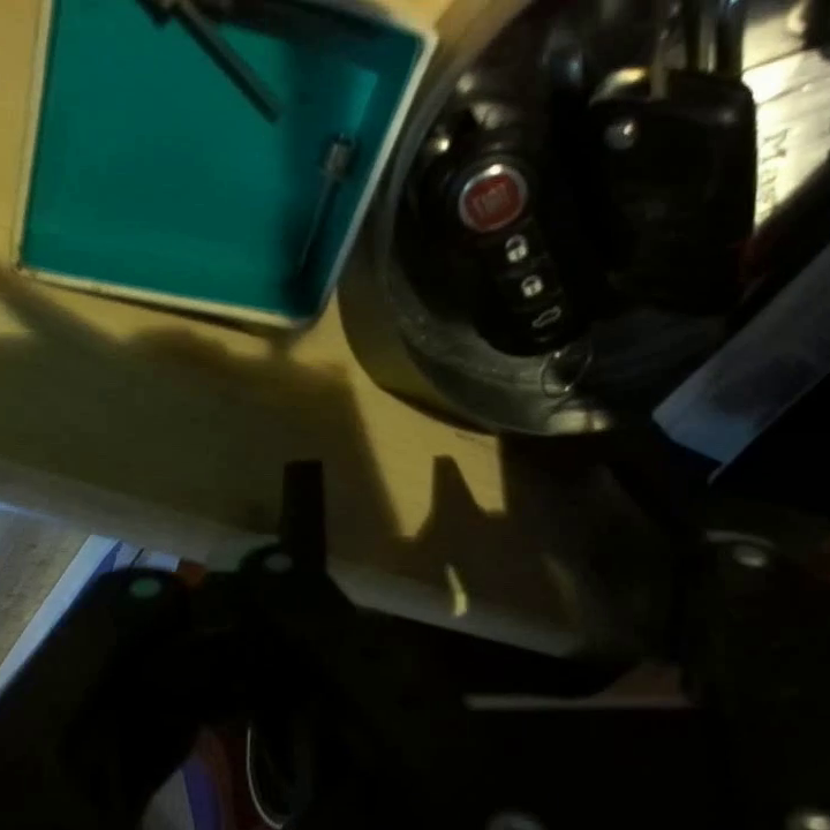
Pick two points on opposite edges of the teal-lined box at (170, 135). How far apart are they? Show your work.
Real size: about 7.0 cm
Edges: (36, 108), (380, 179)
Size in the image = sqrt((380 - 36)^2 + (179 - 108)^2) = 351 px
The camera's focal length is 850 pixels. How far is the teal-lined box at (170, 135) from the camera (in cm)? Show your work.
Depth = focal length * real size / size in the image = 850 * 7.0 / 351 = 17.0 cm
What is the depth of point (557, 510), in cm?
24.3
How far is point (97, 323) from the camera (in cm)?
18.8
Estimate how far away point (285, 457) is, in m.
0.191
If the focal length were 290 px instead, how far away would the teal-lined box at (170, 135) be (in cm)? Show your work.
Depth = focal length * real size / size in the image = 290 * 7.0 / 351 = 5.8 cm
